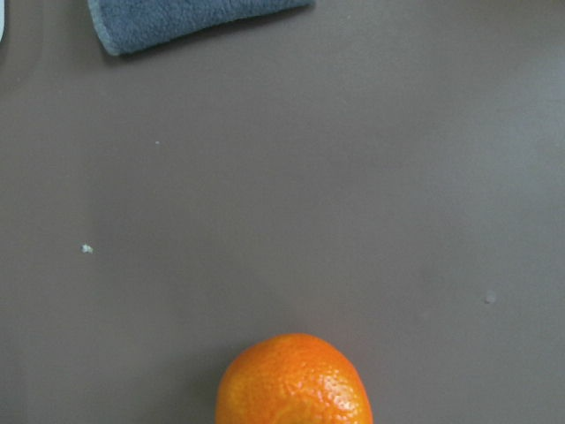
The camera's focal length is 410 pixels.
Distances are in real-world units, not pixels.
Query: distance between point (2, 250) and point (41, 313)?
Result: 4.3 centimeters
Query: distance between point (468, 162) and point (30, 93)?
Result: 25.4 centimeters
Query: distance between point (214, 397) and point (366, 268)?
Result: 10.9 centimeters
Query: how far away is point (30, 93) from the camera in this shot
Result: 23.9 centimeters
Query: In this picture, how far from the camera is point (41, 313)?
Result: 23.0 centimeters
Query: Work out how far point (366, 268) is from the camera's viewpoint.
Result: 22.3 centimeters
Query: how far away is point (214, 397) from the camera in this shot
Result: 22.2 centimeters
